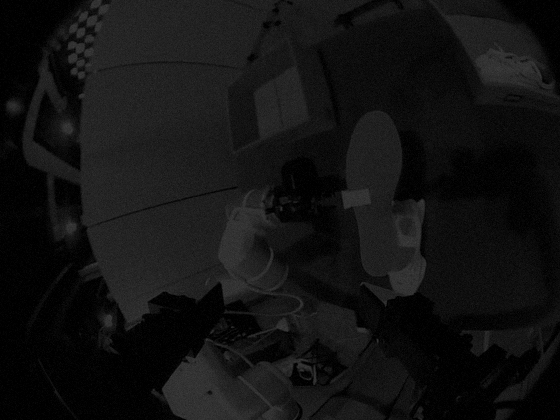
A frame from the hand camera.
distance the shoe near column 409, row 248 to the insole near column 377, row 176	278 mm
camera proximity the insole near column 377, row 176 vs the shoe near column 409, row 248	The insole
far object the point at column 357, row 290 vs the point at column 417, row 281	The point at column 357, row 290
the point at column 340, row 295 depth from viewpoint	633 mm
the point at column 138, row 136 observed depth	1255 mm
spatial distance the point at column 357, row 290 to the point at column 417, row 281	255 mm
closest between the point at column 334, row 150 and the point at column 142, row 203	The point at column 334, row 150
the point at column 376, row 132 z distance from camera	234 mm
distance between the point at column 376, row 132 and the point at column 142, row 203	1792 mm
